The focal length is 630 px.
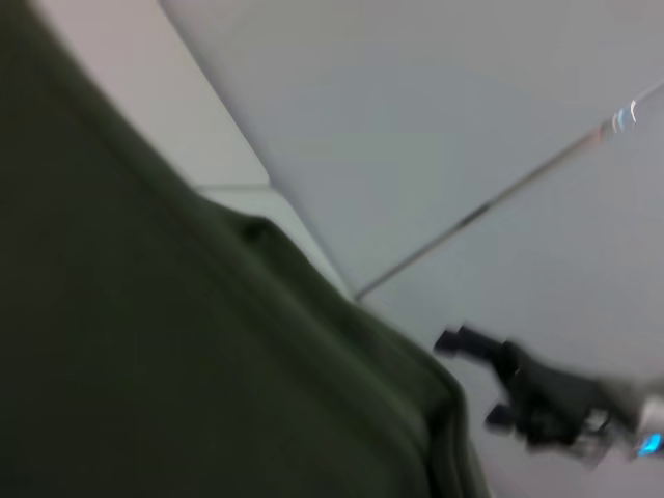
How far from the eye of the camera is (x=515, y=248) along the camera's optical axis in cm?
68.4

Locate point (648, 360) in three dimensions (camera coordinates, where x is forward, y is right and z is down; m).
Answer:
(0.652, 0.331, 0.111)

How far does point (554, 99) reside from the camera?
2.132 feet

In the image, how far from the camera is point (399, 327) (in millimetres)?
743

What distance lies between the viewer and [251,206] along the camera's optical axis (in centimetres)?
67.3

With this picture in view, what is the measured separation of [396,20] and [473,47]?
0.091m

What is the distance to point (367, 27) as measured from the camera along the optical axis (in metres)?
0.710

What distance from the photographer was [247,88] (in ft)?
2.540

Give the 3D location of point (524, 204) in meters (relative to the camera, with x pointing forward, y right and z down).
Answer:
(0.674, 0.212, -0.050)

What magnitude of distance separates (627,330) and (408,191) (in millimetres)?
270

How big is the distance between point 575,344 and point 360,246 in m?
0.257

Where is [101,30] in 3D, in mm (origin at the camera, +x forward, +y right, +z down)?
(653, -229, -227)

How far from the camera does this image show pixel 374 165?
2.388ft

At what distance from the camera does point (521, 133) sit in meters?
0.665

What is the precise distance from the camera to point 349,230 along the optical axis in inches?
29.52

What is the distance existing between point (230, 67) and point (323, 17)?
0.132 meters

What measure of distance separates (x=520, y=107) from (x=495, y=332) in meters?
0.244

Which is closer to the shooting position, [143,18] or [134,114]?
[134,114]

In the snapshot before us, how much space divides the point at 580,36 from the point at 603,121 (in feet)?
0.287

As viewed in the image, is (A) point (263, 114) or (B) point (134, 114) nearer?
(B) point (134, 114)
